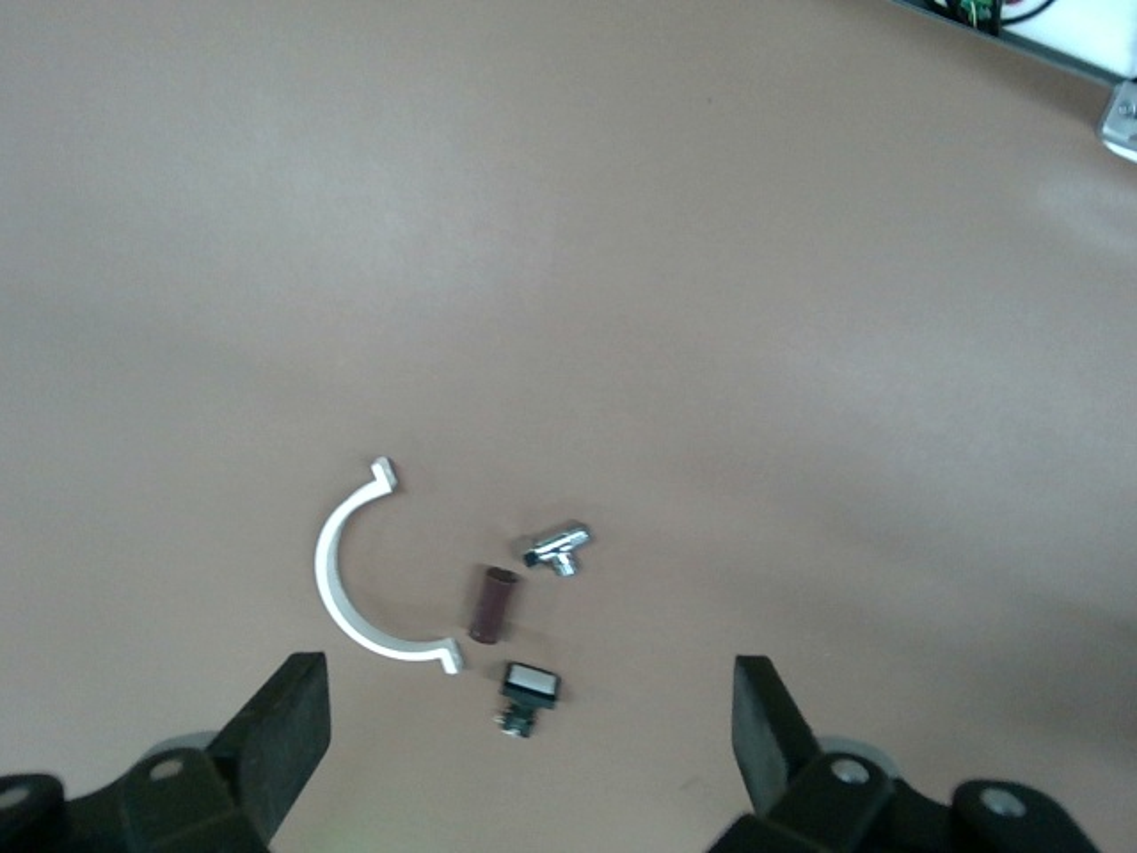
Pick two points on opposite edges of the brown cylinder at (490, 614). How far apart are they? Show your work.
Real size ≈ 6.6 cm
Edges: (483, 643), (503, 569)
Apparent size = sqrt((503 - 483)^2 + (643 - 569)^2) = 77 px
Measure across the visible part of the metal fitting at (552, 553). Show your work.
Real size ≈ 5.8 cm
Edges: (525, 564), (589, 541)
Apparent size = sqrt((589 - 525)^2 + (564 - 541)^2) = 68 px
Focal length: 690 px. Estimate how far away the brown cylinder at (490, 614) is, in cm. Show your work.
Distance from the camera = focal length * real size / apparent size = 690 * 6.6 / 77 = 59.1 cm
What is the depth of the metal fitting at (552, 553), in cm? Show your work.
Distance from the camera = focal length * real size / apparent size = 690 * 5.8 / 68 = 58.9 cm
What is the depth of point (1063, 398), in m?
0.58
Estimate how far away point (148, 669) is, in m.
0.64
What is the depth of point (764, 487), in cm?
59.7
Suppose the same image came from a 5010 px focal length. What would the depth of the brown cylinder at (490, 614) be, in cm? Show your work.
Distance from the camera = focal length * real size / apparent size = 5010 * 6.6 / 77 = 429.4 cm
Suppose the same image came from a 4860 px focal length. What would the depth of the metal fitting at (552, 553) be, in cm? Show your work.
Distance from the camera = focal length * real size / apparent size = 4860 * 5.8 / 68 = 414.5 cm
